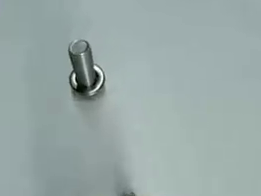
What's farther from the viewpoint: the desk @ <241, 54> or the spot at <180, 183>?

desk @ <241, 54>

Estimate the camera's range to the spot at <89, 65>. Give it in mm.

183

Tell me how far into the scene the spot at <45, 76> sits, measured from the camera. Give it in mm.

232

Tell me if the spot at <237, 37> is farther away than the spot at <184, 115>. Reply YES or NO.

YES

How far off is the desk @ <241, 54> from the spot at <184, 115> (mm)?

136

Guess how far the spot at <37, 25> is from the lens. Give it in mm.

269

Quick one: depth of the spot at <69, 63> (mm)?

241

